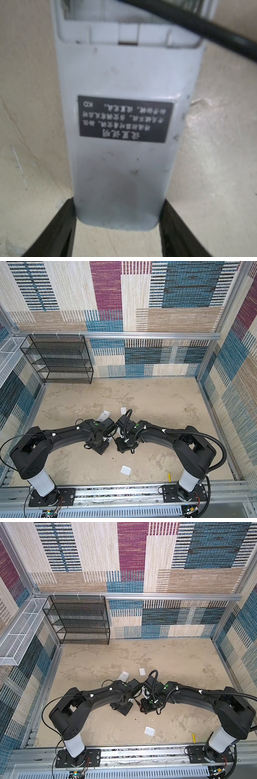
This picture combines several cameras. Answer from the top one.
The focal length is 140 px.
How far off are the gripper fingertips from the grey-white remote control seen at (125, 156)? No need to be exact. 5 cm
